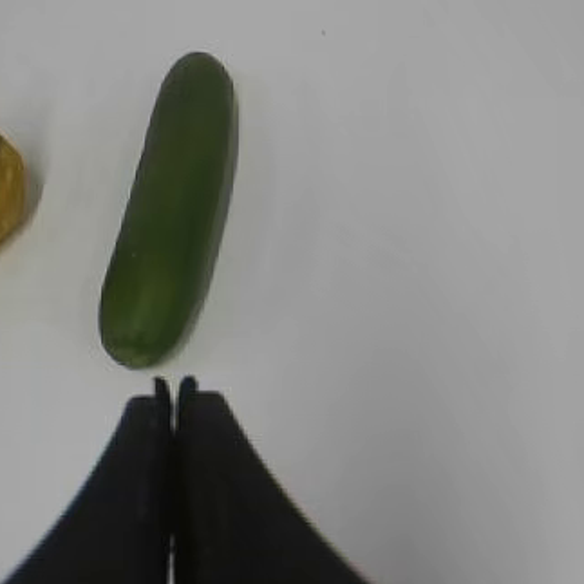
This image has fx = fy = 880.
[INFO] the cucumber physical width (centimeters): 4.4
